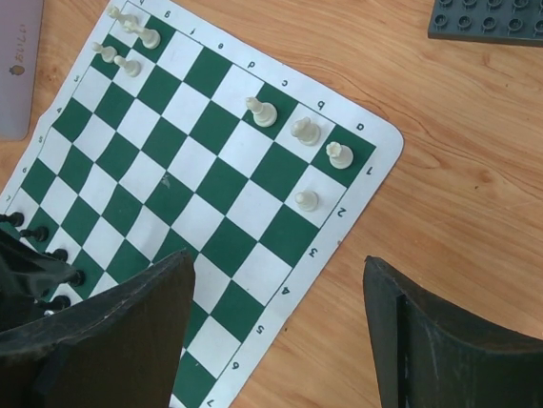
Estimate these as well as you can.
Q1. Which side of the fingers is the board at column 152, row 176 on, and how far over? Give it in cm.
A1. 12.2 centimeters to the left

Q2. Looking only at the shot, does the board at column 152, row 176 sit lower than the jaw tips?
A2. No

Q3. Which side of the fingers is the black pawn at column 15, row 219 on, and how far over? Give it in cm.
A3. 27.9 centimeters to the left

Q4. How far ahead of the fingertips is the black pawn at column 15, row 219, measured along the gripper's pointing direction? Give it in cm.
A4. About 17.8 centimeters

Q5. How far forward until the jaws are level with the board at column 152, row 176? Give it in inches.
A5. About 7.1 inches

